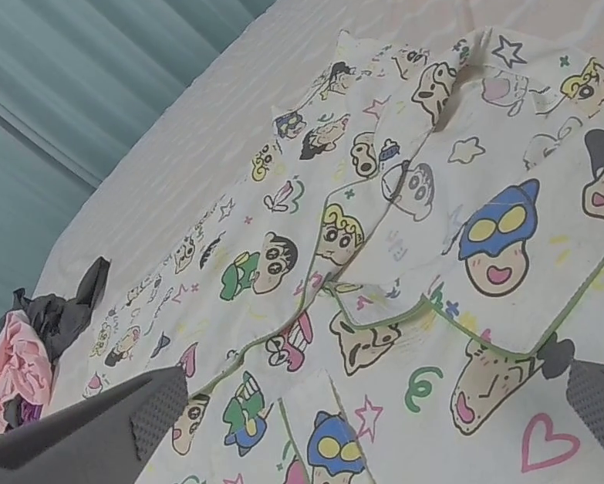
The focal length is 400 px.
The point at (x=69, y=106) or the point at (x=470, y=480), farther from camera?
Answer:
point at (x=69, y=106)
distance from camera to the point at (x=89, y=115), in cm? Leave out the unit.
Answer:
158.1
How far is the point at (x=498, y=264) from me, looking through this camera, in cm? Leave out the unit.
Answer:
16.2
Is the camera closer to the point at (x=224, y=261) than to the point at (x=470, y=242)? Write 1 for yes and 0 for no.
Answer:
0
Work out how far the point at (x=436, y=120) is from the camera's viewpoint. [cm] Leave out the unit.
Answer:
26.1
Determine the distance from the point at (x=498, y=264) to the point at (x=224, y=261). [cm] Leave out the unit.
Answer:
26.7
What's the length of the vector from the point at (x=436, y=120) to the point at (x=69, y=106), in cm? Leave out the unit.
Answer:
174.9
